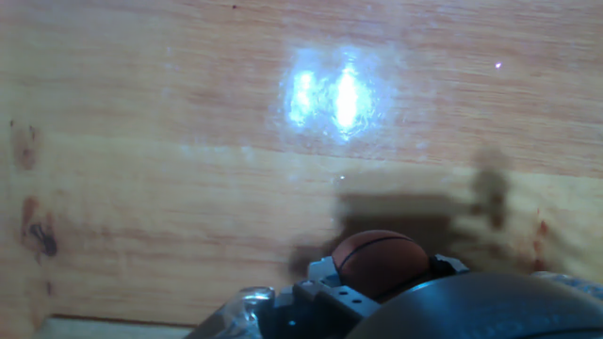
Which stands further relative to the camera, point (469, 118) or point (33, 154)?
point (33, 154)

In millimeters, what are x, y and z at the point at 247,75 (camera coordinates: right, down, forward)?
(-53, -85, 376)

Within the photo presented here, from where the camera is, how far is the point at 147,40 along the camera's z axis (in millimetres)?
381

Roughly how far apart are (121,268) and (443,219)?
0.969ft

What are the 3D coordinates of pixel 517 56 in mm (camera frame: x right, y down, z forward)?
(174, -96, 355)

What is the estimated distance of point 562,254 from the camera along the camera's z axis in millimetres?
362

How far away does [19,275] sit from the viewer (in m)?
0.41

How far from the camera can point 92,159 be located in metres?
0.39

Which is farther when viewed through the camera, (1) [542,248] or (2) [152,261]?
(2) [152,261]

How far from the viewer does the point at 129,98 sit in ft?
1.27

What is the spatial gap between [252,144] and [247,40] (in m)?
0.09

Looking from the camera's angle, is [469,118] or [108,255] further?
[108,255]

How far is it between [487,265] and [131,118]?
340 mm

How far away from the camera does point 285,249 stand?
1.255ft

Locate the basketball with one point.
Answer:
(381,266)

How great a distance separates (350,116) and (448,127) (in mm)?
84

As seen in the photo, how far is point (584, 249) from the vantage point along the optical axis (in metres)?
0.36

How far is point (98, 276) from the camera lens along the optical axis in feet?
1.31
